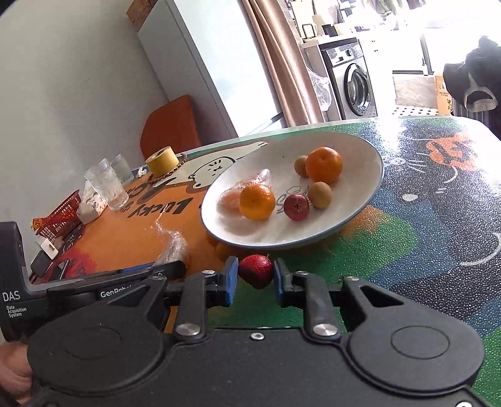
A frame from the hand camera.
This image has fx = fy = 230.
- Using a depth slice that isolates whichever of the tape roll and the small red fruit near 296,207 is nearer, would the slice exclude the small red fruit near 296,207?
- No
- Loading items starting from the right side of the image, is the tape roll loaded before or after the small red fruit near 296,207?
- After
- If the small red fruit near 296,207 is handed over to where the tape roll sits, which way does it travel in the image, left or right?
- Left
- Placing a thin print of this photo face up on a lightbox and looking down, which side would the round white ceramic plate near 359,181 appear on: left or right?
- Right
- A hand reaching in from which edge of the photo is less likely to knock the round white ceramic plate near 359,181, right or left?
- Left
